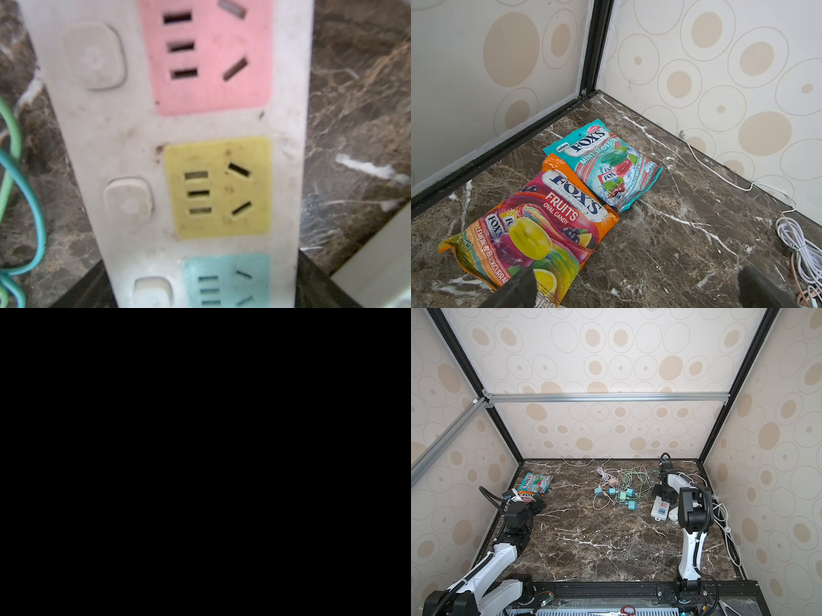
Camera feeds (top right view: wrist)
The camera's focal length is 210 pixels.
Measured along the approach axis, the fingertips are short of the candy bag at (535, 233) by eleven centimetres.
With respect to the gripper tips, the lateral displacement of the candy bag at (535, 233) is eleven centimetres to the left.
